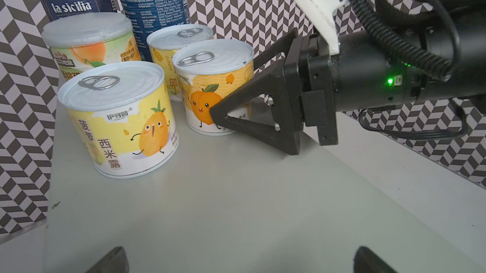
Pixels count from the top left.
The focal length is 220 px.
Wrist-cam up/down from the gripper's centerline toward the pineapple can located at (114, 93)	Up.
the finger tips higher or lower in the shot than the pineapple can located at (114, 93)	Lower.
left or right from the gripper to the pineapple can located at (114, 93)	Left.
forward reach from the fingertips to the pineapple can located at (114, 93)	98 mm.
